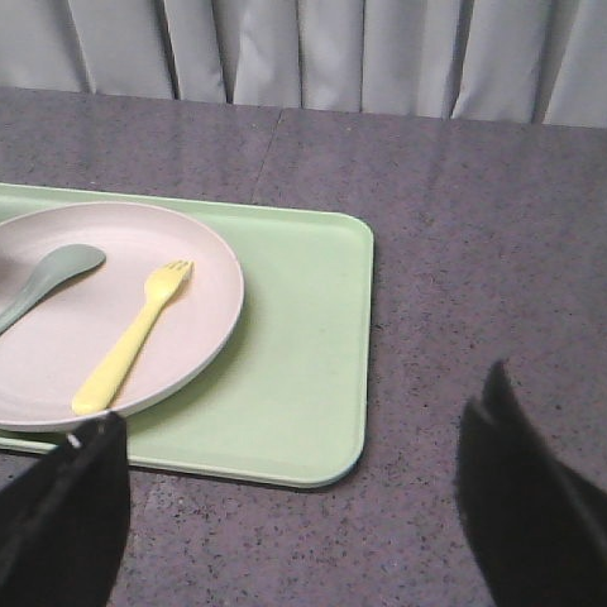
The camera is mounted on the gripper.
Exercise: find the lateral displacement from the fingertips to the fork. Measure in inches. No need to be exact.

For the fork: 5 in to the left.

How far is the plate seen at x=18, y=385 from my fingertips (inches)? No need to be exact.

roughly 13 in

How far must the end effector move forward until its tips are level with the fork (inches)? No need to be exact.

Close to 9 in.

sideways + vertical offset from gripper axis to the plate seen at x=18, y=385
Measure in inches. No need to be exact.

Shift 7 in to the left and 5 in down.

